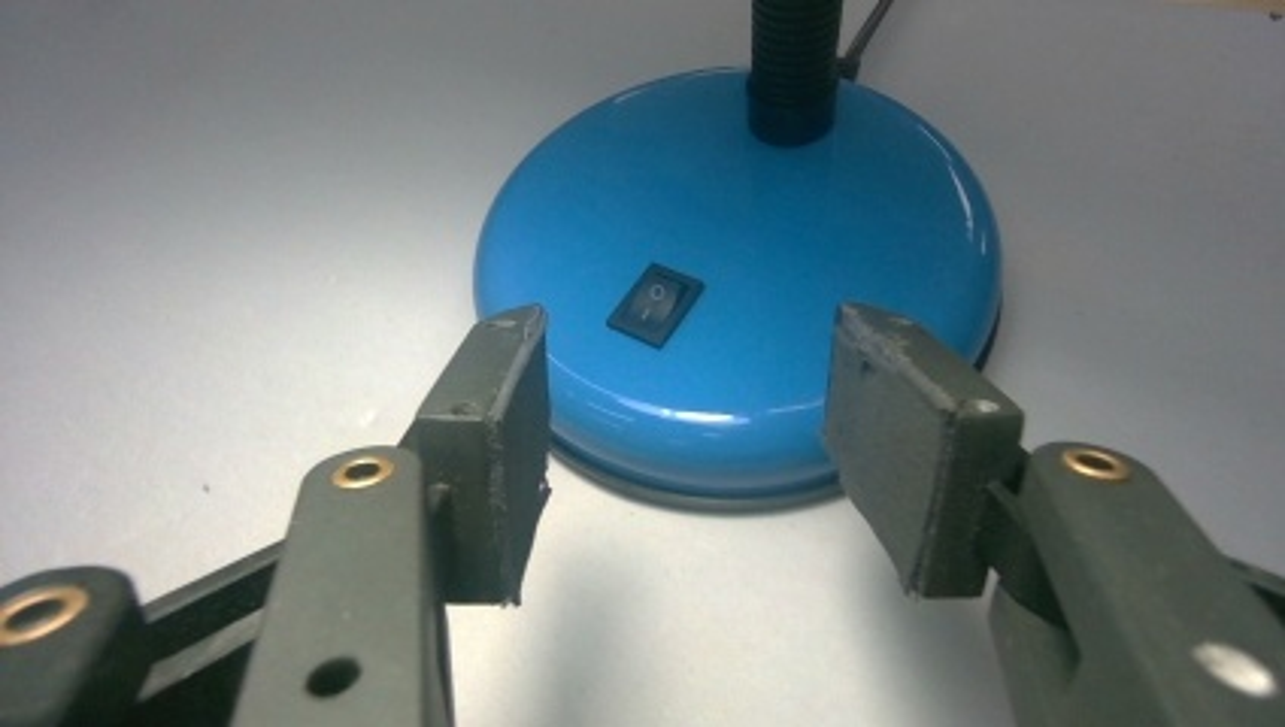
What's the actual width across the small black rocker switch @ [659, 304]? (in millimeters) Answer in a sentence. The width across the small black rocker switch @ [659, 304] works out to 14 millimeters.
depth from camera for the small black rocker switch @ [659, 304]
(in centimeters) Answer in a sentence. In camera coordinates, the small black rocker switch @ [659, 304] has a depth of 15.7 centimeters.
